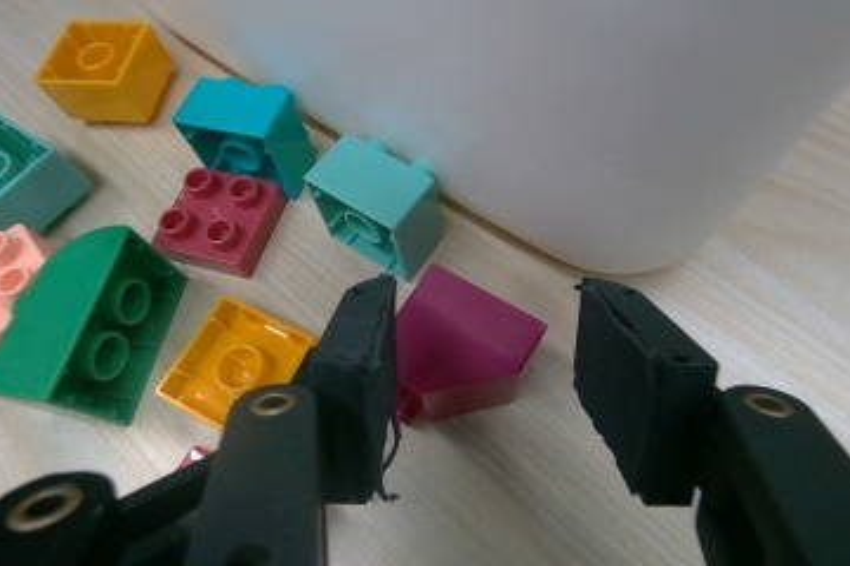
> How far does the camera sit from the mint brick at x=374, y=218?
5.2 inches
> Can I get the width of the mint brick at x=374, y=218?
1.6 inches
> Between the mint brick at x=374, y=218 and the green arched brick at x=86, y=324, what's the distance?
2.9 inches
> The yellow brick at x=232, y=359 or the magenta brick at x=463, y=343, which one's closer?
The magenta brick
